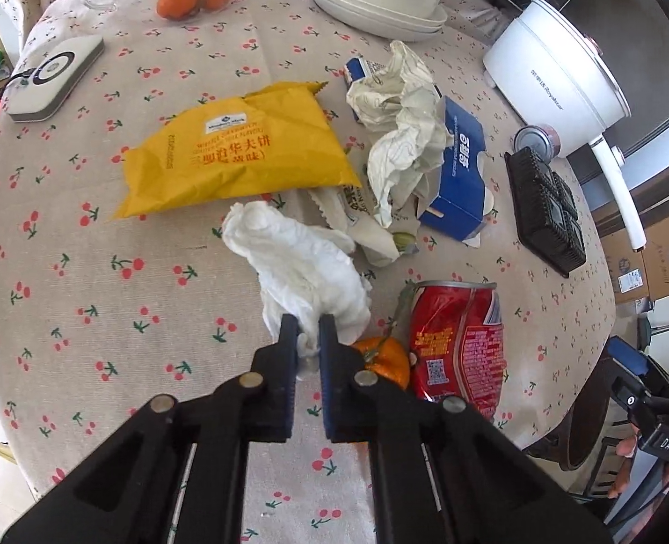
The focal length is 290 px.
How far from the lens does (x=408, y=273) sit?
6.91 inches

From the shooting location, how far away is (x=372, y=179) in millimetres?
138

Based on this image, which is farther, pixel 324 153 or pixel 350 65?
pixel 350 65

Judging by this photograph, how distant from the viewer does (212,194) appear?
0.385 ft

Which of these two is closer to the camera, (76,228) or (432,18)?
(76,228)

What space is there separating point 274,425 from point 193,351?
0.075 meters

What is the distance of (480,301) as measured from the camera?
137 mm

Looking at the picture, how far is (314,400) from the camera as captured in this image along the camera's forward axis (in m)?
0.137

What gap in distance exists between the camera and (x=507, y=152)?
26.0 cm

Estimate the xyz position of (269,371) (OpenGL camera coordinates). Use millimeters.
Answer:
(-20, -31, -85)

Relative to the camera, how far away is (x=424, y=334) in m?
0.138

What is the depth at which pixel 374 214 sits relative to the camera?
0.150m

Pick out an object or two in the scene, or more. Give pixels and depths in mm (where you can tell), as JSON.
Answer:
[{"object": "torn blue box", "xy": [457, 172], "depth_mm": 172}, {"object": "crushed red can", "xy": [457, 336], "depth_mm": 141}, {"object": "yellow snack bag", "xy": [236, 154], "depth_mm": 124}, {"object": "crumpled white tissue", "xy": [300, 265]}, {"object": "white scale", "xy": [54, 76]}, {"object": "orange peel", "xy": [382, 359], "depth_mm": 130}]

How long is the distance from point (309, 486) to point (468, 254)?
0.187 metres

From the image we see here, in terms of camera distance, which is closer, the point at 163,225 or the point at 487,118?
the point at 163,225

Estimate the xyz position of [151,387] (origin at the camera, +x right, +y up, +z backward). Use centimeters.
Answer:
(-8.5, -5.7, -10.9)

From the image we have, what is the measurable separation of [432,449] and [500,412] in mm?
166

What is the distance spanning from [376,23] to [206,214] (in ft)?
0.863
